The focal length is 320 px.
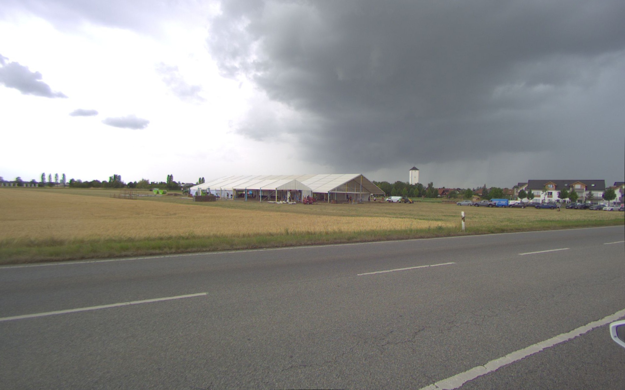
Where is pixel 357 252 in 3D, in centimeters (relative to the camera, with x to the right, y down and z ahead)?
(120, 148, 898)

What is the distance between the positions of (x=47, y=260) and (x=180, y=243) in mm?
2888

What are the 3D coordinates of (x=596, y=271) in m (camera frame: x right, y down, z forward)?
(6.01, 1.52, 6.85)

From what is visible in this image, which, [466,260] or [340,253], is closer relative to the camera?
[466,260]

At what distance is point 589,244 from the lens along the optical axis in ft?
36.3

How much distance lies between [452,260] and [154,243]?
25.9ft

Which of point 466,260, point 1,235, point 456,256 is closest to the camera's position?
point 466,260

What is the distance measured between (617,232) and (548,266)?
12.9m

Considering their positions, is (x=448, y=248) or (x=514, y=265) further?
(x=448, y=248)

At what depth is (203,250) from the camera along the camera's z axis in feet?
29.0

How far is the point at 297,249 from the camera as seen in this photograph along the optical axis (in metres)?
9.27

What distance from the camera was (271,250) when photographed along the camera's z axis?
887 centimetres

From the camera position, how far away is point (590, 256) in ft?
28.8

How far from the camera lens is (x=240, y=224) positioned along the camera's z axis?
15755 millimetres

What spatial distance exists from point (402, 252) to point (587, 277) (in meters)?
3.92

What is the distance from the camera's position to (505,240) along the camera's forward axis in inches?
468

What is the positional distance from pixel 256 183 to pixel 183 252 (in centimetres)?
6802

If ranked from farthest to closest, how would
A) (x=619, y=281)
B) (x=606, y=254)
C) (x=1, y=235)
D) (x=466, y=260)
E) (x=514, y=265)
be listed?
(x=1, y=235) > (x=606, y=254) > (x=466, y=260) > (x=514, y=265) > (x=619, y=281)

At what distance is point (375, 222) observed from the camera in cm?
1977

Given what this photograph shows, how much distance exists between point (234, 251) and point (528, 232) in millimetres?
13804

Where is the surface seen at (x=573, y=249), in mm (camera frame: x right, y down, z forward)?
(7977, 1550, 9904)

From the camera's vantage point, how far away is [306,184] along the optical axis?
78060 millimetres

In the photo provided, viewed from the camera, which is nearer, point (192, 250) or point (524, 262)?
point (524, 262)
